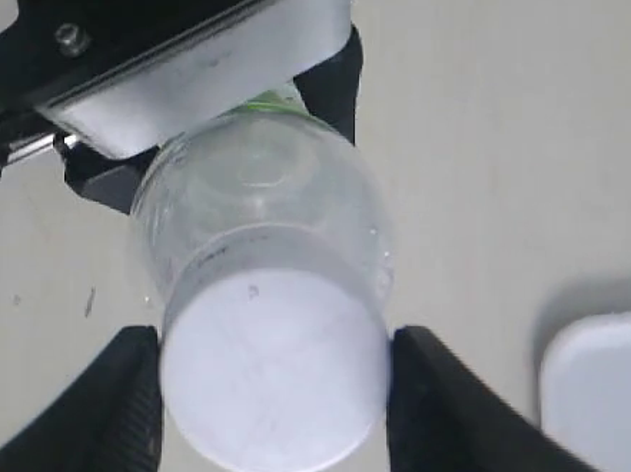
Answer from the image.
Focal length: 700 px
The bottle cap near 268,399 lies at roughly 9.4 centimetres from the camera.
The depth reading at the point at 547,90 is 37.3 centimetres.
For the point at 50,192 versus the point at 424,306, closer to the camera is the point at 50,192.
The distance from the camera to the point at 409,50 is 35.4 centimetres.
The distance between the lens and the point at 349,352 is 11.5 centimetres.
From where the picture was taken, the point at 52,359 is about 32.0 centimetres away.
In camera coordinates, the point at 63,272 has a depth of 31.8 centimetres.
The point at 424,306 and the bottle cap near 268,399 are 27.6 centimetres apart.
